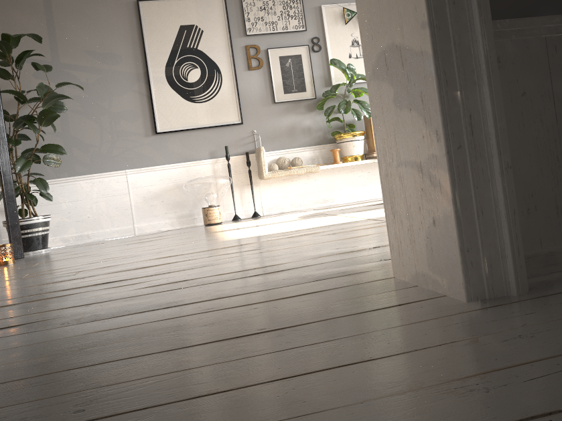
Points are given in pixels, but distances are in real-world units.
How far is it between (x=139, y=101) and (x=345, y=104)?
1884 millimetres

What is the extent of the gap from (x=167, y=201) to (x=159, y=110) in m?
0.84

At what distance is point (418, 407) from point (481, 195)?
0.61 meters

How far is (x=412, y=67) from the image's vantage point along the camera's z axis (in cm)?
133

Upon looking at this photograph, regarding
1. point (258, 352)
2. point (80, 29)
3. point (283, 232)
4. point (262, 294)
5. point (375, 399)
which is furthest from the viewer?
point (80, 29)

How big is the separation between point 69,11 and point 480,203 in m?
4.98

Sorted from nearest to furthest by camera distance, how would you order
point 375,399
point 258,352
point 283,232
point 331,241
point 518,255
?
point 375,399 → point 258,352 → point 518,255 → point 331,241 → point 283,232

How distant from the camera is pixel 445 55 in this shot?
123cm

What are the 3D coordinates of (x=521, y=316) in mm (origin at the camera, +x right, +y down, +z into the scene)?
(446, 197, 1093)

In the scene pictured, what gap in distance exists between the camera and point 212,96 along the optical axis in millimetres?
5514

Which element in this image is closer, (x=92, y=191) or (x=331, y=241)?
(x=331, y=241)

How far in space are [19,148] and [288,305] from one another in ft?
14.7

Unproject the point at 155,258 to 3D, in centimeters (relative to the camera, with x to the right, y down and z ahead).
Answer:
(-64, 25, 308)

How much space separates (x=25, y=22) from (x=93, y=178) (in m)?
1.49

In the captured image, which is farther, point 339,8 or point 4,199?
point 339,8

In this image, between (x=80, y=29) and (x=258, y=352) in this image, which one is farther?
(x=80, y=29)

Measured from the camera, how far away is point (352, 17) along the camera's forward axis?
5.71 m

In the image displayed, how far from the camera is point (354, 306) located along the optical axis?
4.49 ft

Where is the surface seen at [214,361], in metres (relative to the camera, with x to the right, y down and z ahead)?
(-0.12, 0.28, 1.11)

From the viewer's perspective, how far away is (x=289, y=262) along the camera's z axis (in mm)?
2243

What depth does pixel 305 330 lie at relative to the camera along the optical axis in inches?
48.4

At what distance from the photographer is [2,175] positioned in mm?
4285

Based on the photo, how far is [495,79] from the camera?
1221mm
